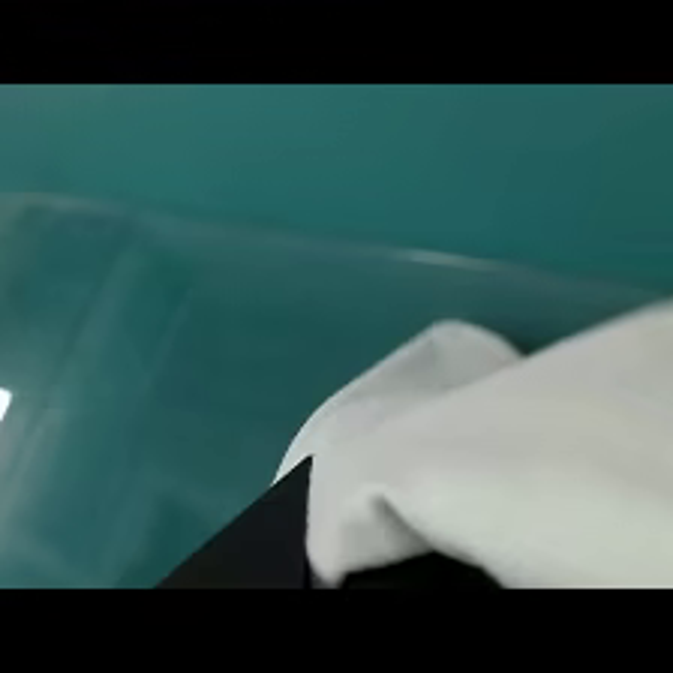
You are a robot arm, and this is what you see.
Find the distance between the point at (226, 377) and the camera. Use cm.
52.0cm
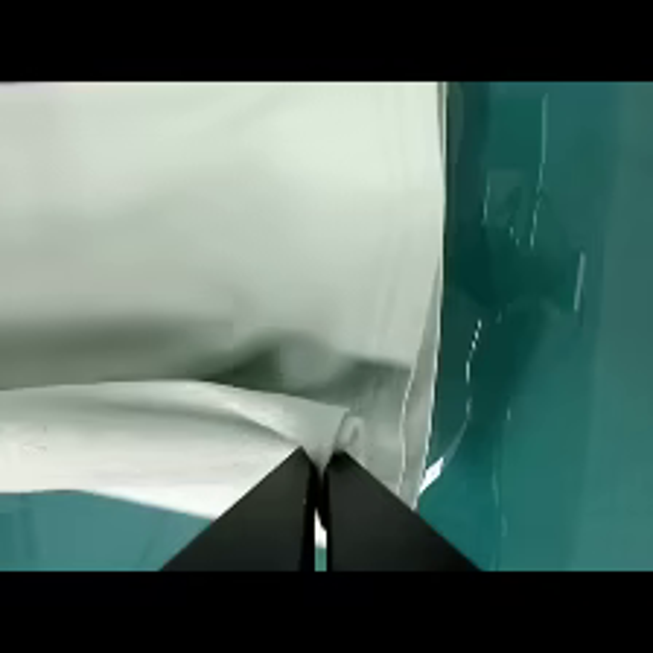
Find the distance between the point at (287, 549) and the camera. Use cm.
11.7cm
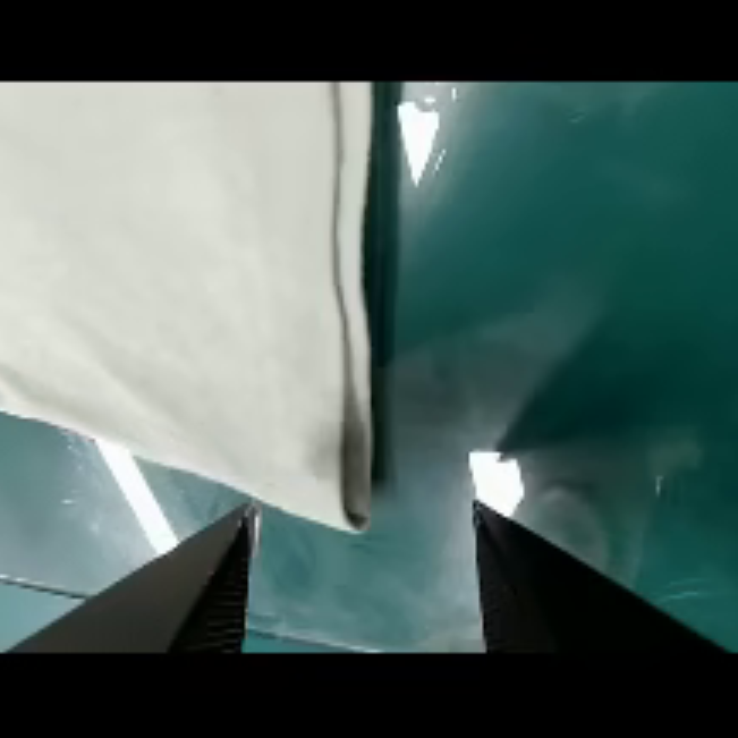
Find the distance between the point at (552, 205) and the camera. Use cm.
15.6cm
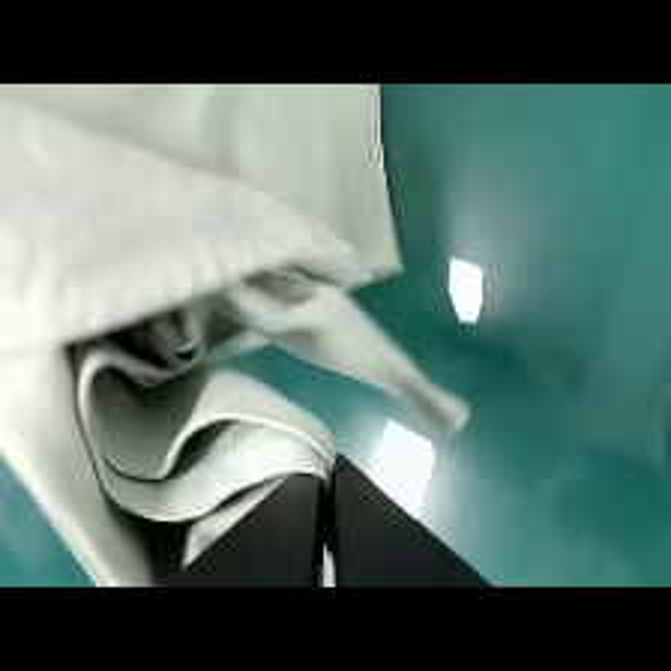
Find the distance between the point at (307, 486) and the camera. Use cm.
14.4cm
